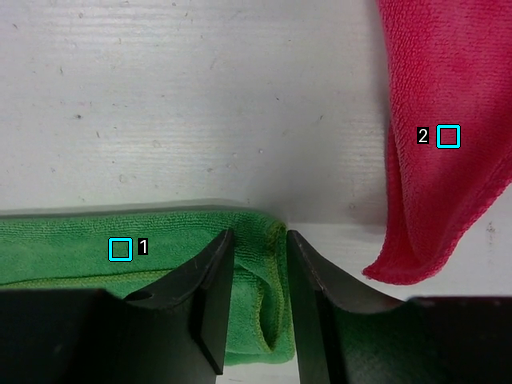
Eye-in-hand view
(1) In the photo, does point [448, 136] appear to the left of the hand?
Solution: no
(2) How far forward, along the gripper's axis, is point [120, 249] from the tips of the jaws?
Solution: Around 0.3 in to go.
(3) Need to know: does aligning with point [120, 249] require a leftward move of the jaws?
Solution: yes
